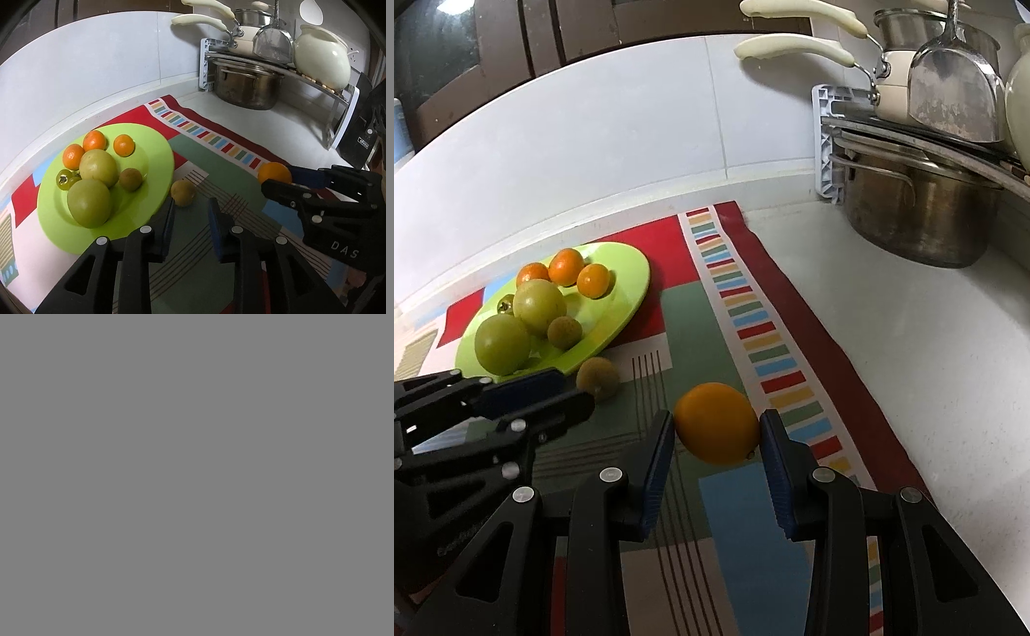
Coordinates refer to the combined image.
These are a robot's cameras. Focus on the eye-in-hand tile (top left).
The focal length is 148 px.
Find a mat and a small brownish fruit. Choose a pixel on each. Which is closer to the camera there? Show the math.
Mat: pixel (217, 174), depth ≈ 18.8 cm
Small brownish fruit: pixel (183, 192), depth ≈ 14.0 cm
Comparison: 14.0 < 18.8
Answer: small brownish fruit
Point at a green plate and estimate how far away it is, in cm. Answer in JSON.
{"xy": [154, 155], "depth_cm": 19.1}
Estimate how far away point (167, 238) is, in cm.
7.7
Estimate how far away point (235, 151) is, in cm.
21.9
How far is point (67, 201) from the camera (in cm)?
9.9
